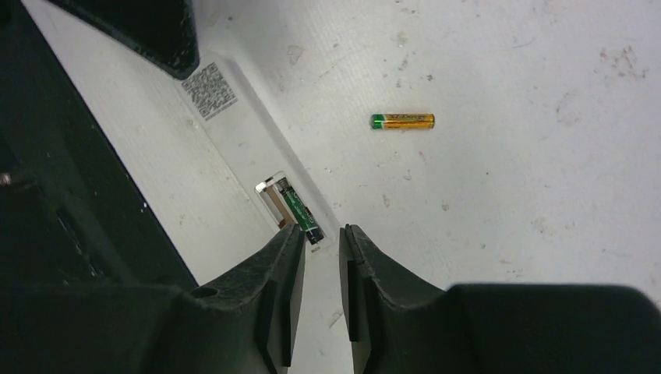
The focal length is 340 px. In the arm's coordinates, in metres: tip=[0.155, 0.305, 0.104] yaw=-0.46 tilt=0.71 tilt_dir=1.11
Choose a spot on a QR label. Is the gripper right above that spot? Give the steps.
QR label: pixel (207, 89)
Where the gripper would land: (322, 189)
Gap right in the picture ~ -0.074 m
Gap up in the picture ~ 0.067 m
Picture right, in the arm's axes = (cos(yaw), sin(yaw)) = (cos(-0.46), sin(-0.46)) = (0.896, -0.444)
Picture up, in the arm's axes = (-sin(yaw), cos(yaw)) = (0.444, 0.896)
Move = gap right * picture right + gap up * picture up = -0.074 * (0.896, -0.444) + 0.067 * (0.444, 0.896) = (-0.037, 0.093) m
Target = tip + move = (0.155, 0.305) + (-0.037, 0.093) = (0.118, 0.398) m
Distance to move = sqrt((-0.037)**2 + 0.093**2) = 0.100 m
Lined up (within 0.02 m)? 0.100 >= 0.02, so no
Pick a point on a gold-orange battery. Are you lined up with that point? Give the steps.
Gold-orange battery: pixel (382, 121)
Where the gripper would land: (322, 189)
Gap right in the picture ~ 0.040 m
Gap up in the picture ~ 0.049 m
Picture right, in the arm's axes = (cos(yaw), sin(yaw)) = (cos(-0.46), sin(-0.46)) = (0.896, -0.444)
Picture up, in the arm's axes = (-sin(yaw), cos(yaw)) = (0.444, 0.896)
Move = gap right * picture right + gap up * picture up = 0.040 * (0.896, -0.444) + 0.049 * (0.444, 0.896) = (0.058, 0.026) m
Target = tip + move = (0.155, 0.305) + (0.058, 0.026) = (0.213, 0.331) m
Distance to move = sqrt(0.058**2 + 0.026**2) = 0.064 m
Lined up (within 0.02 m)? 0.064 >= 0.02, so no
